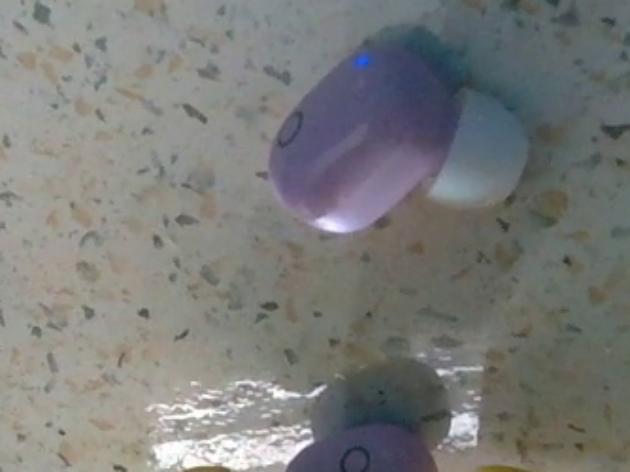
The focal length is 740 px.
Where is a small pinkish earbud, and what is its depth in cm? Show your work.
Location: (381, 129)
Opposite edges: (269, 156), (506, 110)
Size in pixels = √((506 - 269)² + (156 - 110)²) = 241 px
Actual size ≈ 2.5 cm
Distance from the camera = focal length · actual size / size in pixels = 740 · 2.5 / 241 = 7.7 cm
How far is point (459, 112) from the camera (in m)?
0.07
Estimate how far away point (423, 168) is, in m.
0.07
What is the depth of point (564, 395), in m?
0.09
